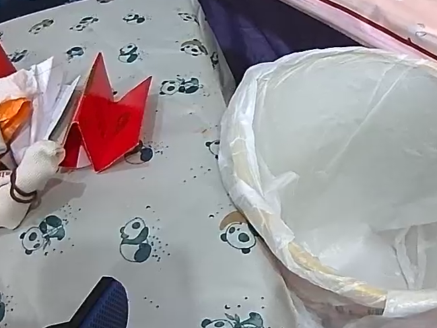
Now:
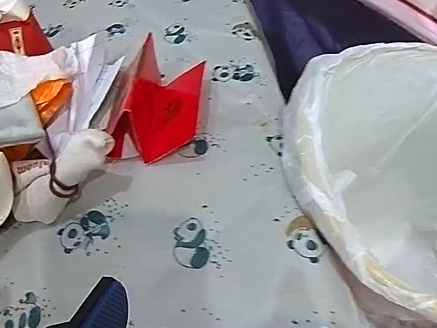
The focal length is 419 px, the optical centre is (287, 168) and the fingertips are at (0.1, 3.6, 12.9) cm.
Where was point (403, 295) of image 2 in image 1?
[328, 278]
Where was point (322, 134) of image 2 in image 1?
[256, 136]
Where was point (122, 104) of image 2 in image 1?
[73, 118]
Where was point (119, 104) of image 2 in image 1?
[71, 118]
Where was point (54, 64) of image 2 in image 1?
[15, 85]
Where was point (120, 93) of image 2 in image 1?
[73, 109]
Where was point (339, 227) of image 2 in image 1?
[266, 219]
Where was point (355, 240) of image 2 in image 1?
[282, 230]
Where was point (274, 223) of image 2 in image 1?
[209, 219]
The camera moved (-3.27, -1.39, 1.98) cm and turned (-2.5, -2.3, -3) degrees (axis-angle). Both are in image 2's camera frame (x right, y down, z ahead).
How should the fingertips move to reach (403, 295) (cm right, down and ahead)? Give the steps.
Match in image 1: (328, 278)
Lens distortion: too large to triangulate
Depth by eye ≈ 20.7 cm
Right of the camera ≈ 6.1 cm
Down from the camera ≈ 6.6 cm
Offset = (right, down, depth) - fingertips = (6.1, 6.6, 20.7) - (0.1, 3.6, 12.9) = (6.0, 3.0, 7.8) cm
If I closed now, would that point be between the fingertips? no
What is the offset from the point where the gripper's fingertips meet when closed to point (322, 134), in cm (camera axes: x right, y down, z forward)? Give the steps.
Match in image 1: (256, 136)
Lens distortion: small
Corrected for the turn = (256, 136) rotated by (2.5, 2.3, 3) degrees = (275, 116)
Disparity in x = 275 - 322 = -47 px
Pixels from centre = 275 - 287 = -12 px
Depth = (focal length · move right - pixels from centre · move ahead) / disparity = (419 · (-3.27) - (-12) · 1.98) / (-47) = (-1370.13 - (-23.76)) / (-47) = -1346.37 / (-47) = 28.6 cm
Right of the camera = (x - centre x) · depth / focal length = (322 - 287) · 28.6 / 419 = 2.4 cm
Down from the camera = (y - centre y) · depth / focal length = (134 - 168) · 28.6 / 419 = -2.3 cm
Offset = (right, down, depth) - fingertips = (2.4, -2.3, 28.6) - (0.1, 3.6, 12.9) = (2.3, -5.9, 15.7) cm
If I closed now, would that point be between the fingertips? no
